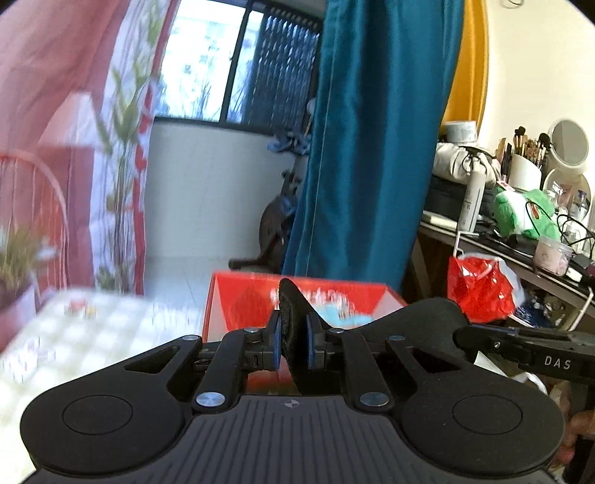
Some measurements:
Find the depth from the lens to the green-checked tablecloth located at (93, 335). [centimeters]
Roughly 36.3cm.

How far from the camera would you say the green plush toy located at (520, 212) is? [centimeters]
48.4cm, roughly.

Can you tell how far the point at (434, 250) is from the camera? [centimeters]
The depth is 82.8cm.

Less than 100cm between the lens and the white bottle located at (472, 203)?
Yes.

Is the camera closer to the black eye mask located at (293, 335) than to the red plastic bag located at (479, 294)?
Yes.

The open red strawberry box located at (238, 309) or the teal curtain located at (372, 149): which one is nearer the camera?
The open red strawberry box is in front.

